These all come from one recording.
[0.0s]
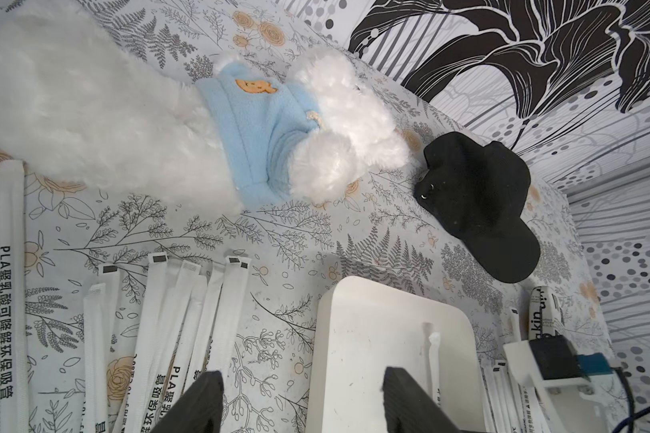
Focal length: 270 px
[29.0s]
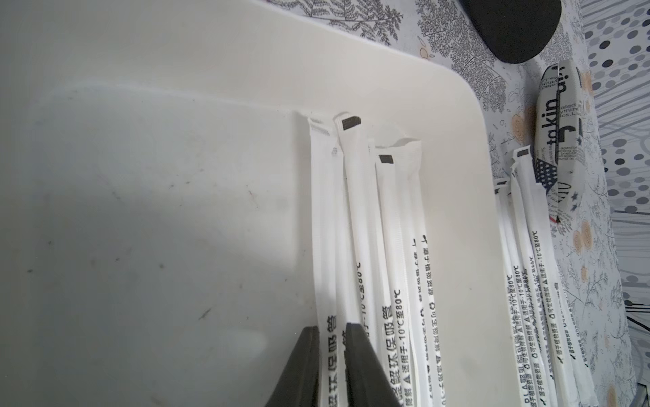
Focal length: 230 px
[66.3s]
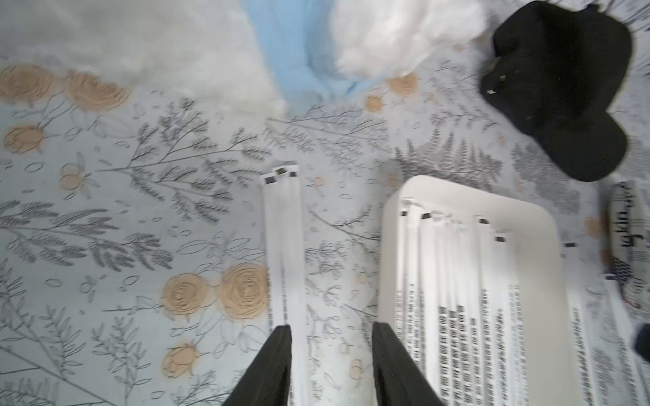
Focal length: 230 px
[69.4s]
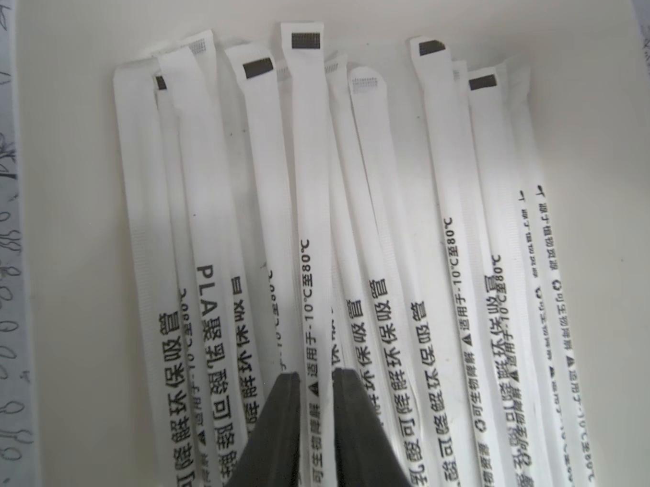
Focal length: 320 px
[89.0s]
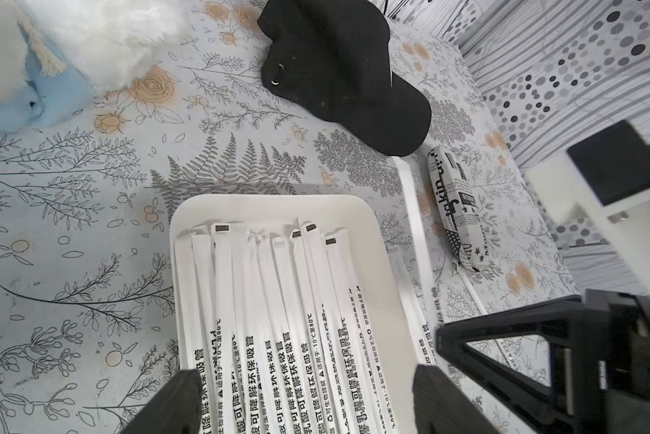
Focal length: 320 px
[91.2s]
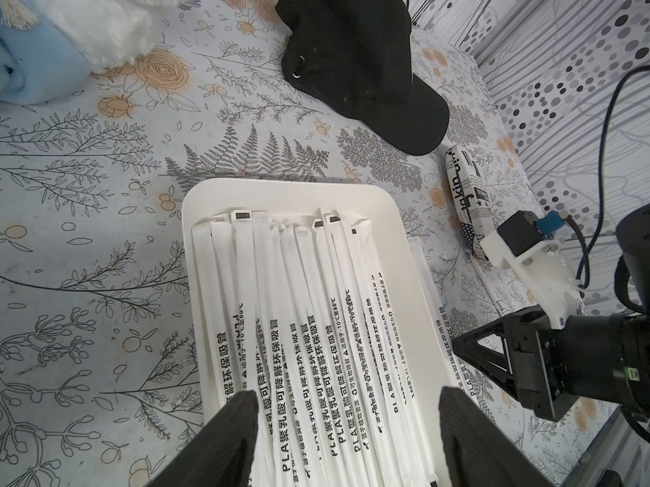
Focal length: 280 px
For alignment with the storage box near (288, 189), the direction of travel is left.
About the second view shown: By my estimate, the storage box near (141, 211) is 7.6 cm from the camera.
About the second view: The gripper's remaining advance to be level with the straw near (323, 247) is 2.2 cm.
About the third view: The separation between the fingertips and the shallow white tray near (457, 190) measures 17.8 cm.
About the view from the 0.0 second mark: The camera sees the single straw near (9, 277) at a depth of 18.0 cm.
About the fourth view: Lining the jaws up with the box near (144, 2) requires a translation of 5.0 cm to the left and 9.4 cm up.
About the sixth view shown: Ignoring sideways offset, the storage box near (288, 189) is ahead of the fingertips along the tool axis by 15.5 cm.
